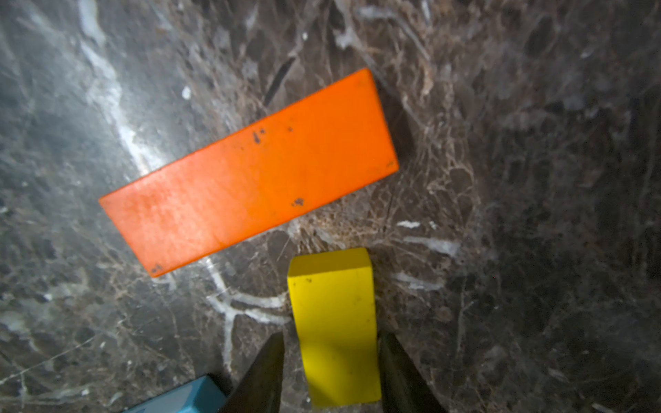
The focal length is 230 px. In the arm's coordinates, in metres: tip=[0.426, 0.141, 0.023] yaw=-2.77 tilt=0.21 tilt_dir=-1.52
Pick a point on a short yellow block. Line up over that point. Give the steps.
Short yellow block: at (334, 321)
Spot straight below the gripper: (328, 344)
Error right in the picture ≈ 0.001 m
Error up in the picture ≈ 0.016 m
Picture right, in the arm's axes = (cos(yaw), sin(yaw)) = (cos(-2.77), sin(-2.77)) = (-0.932, -0.363)
Picture up, in the arm's axes = (-sin(yaw), cos(yaw)) = (0.363, -0.932)
Move = error right × picture right + error up × picture up = 0.001 × (-0.932, -0.363) + 0.016 × (0.363, -0.932) = (0.005, -0.015) m
New position = tip + move = (0.426, 0.141) + (0.005, -0.015) = (0.431, 0.126) m
Distance to move = √(0.005² + (-0.015)²) = 0.016 m
Lined up already (within 0.02 m)? 0.016 < 0.02, so yes
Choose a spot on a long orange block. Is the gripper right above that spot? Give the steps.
Long orange block: at (250, 170)
Spot straight below the gripper: (328, 344)
Error right in the picture ≈ -0.025 m
Error up in the picture ≈ 0.066 m
Picture right, in the arm's axes = (cos(yaw), sin(yaw)) = (cos(-2.77), sin(-2.77)) = (-0.932, -0.363)
Picture up, in the arm's axes = (-sin(yaw), cos(yaw)) = (0.363, -0.932)
Move = error right × picture right + error up × picture up = -0.025 × (-0.932, -0.363) + 0.066 × (0.363, -0.932) = (0.047, -0.052) m
New position = tip + move = (0.426, 0.141) + (0.047, -0.052) = (0.473, 0.089) m
Distance to move = √(0.047² + (-0.052)²) = 0.070 m
Lined up (within 0.02 m)? 0.070 ≥ 0.02, so no
